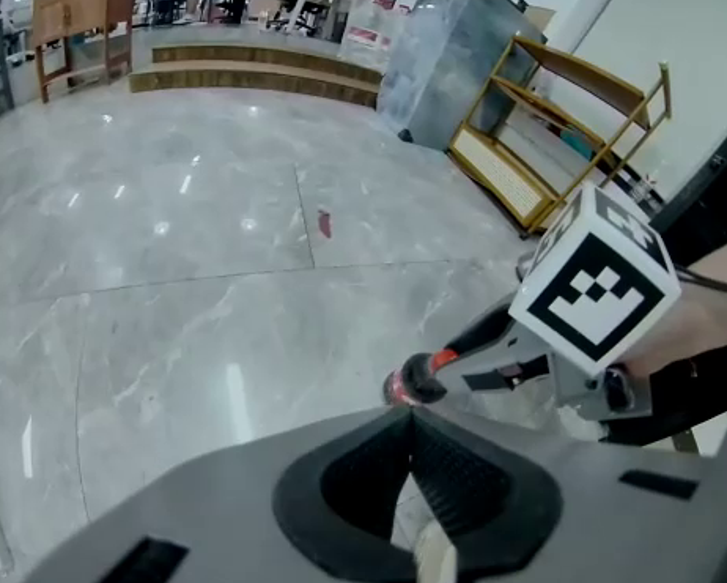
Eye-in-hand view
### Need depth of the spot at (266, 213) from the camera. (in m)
0.518 m

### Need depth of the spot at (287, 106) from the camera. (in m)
0.972 m

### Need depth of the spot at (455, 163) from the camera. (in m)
1.102 m

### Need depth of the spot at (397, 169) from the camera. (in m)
0.839 m

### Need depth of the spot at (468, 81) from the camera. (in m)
0.820 m

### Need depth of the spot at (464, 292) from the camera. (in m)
0.541 m

